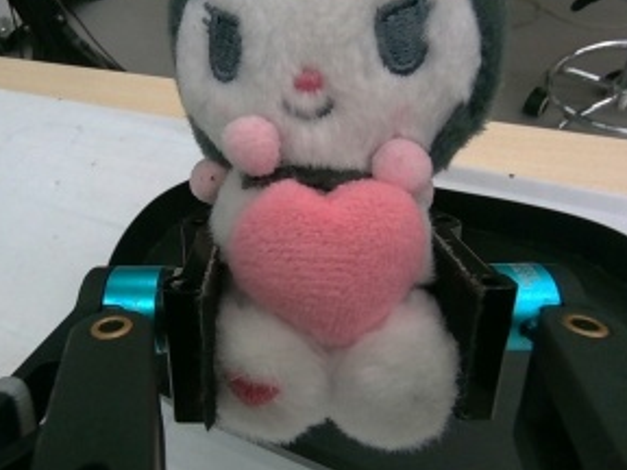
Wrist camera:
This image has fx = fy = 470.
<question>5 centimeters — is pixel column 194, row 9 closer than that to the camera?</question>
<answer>no</answer>
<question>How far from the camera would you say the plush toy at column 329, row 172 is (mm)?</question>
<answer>roughly 81 millimeters</answer>
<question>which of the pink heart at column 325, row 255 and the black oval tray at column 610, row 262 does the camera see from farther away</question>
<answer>the black oval tray</answer>
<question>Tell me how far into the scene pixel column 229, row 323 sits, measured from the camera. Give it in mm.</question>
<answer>roughly 81 millimeters</answer>
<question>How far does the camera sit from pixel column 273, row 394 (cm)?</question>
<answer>roughly 7.9 centimeters</answer>
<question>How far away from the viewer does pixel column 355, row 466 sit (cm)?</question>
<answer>roughly 21.5 centimeters</answer>
